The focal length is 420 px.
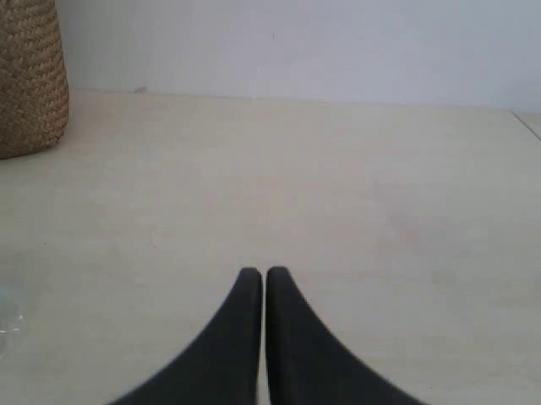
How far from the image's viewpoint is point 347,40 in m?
0.623

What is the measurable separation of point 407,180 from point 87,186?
367 millimetres

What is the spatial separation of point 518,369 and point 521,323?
4.6 cm

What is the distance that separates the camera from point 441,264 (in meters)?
0.386

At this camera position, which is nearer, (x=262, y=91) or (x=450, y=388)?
(x=450, y=388)

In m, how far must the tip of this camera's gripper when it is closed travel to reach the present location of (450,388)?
0.235

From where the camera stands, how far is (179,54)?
64.2cm

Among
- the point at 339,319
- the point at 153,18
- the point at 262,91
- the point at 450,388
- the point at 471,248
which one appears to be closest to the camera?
the point at 450,388

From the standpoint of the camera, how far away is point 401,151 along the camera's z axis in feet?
1.827

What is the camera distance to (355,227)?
1.389ft

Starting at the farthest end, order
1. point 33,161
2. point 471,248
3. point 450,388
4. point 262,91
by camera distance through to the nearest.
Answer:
1. point 262,91
2. point 33,161
3. point 471,248
4. point 450,388

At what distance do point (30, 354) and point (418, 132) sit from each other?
0.531 meters

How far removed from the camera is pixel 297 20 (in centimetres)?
60.7

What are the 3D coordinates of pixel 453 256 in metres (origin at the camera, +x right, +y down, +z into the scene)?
(0.174, 0.067, 0.396)

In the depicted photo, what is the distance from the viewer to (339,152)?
55.0 centimetres

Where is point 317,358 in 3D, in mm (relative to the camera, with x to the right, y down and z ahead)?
(8, 30, 73)

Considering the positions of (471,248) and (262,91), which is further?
(262,91)

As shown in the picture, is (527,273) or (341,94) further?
(341,94)

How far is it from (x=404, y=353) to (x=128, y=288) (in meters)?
0.221

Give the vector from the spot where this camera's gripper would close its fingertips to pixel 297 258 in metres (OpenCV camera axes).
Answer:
(0.026, 0.036, 0.262)

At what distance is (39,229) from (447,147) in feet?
1.650

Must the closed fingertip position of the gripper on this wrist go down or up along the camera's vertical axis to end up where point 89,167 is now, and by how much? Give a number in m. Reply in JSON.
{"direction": "up", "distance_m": 0.052}

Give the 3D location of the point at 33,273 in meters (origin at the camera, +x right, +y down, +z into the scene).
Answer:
(-0.199, 0.075, 0.355)

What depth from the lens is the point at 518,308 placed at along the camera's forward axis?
1.143ft

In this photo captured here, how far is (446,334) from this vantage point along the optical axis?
0.323 metres

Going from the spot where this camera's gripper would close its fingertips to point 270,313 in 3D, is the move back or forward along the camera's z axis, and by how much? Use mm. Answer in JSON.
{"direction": "back", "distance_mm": 26}

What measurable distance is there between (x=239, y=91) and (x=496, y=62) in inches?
15.57
